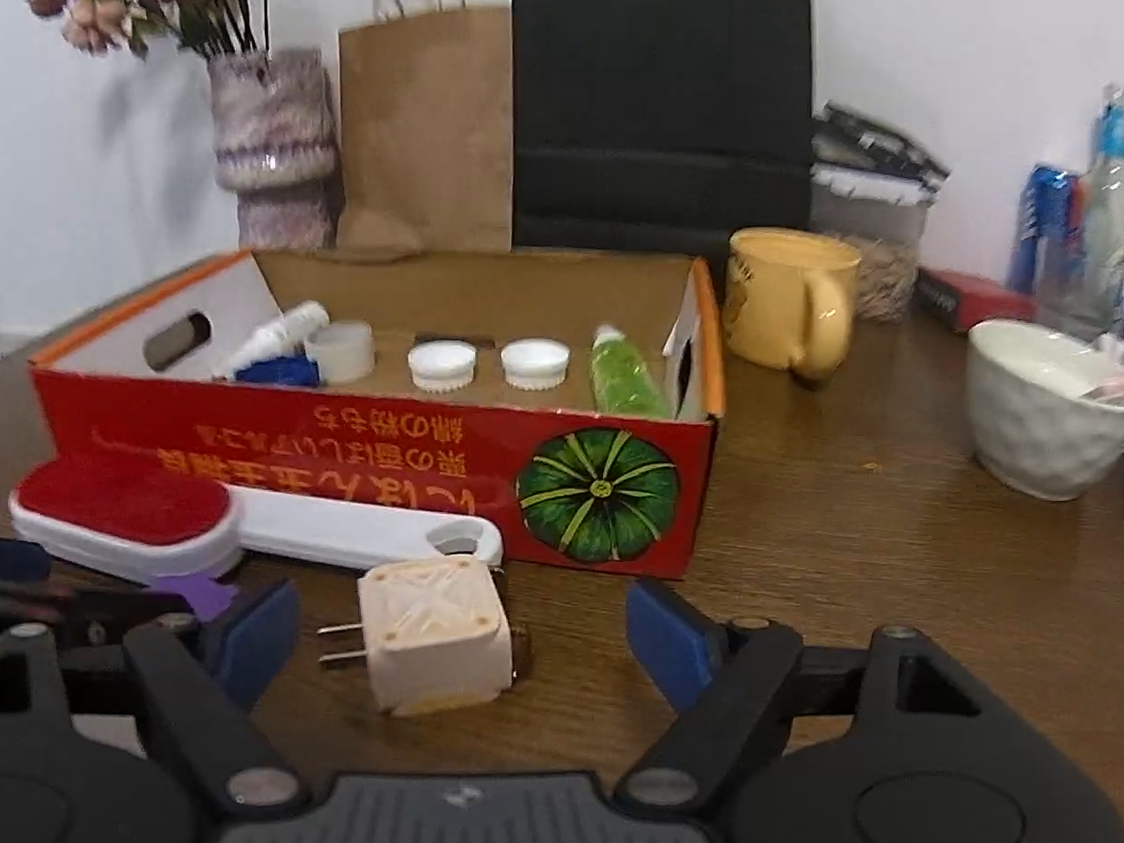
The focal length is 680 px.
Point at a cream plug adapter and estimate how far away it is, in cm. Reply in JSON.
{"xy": [432, 636], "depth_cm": 19.1}
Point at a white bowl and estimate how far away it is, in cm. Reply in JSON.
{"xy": [1049, 408], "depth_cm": 24.0}
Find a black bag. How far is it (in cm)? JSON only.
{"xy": [656, 79], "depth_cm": 48.4}
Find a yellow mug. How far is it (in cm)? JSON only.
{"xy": [789, 307], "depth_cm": 40.2}
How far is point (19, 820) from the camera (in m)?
0.043
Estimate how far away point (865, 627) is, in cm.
21.8
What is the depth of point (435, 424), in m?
0.246
